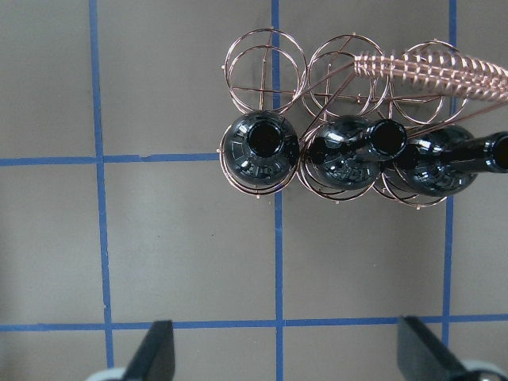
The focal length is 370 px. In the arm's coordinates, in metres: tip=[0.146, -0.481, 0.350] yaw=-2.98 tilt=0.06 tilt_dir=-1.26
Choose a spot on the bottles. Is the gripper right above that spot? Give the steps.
Bottles: pixel (260, 152)
Where the gripper would land: (267, 223)
Gap right in the picture ≈ -0.008 m
Gap up in the picture ≈ 0.081 m
Picture right, in the arm's axes = (cos(yaw), sin(yaw)) = (cos(-2.98), sin(-2.98)) = (-0.987, -0.161)
Picture up, in the arm's axes = (-sin(yaw), cos(yaw)) = (0.161, -0.987)
Move = gap right × picture right + gap up × picture up = -0.008 × (-0.987, -0.161) + 0.081 × (0.161, -0.987) = (0.021, -0.079) m
Target = tip + move = (0.146, -0.481) + (0.021, -0.079) = (0.167, -0.560) m
Length of the move = √(0.021² + (-0.079)²) = 0.082 m
Lined up (within 0.02 m)? 0.082 ≥ 0.02, so no
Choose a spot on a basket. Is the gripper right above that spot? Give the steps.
Basket: pixel (265, 63)
Where the gripper would land: (267, 223)
Gap right in the picture ≈ 0.001 m
Gap up in the picture ≈ 0.215 m
Picture right, in the arm's axes = (cos(yaw), sin(yaw)) = (cos(-2.98), sin(-2.98)) = (-0.987, -0.161)
Picture up, in the arm's axes = (-sin(yaw), cos(yaw)) = (0.161, -0.987)
Move = gap right × picture right + gap up × picture up = 0.001 × (-0.987, -0.161) + 0.215 × (0.161, -0.987) = (0.034, -0.212) m
Target = tip + move = (0.146, -0.481) + (0.034, -0.212) = (0.180, -0.693) m
Length of the move = √(0.034² + (-0.212)²) = 0.215 m
Lined up (within 0.02 m)? 0.215 ≥ 0.02, so no
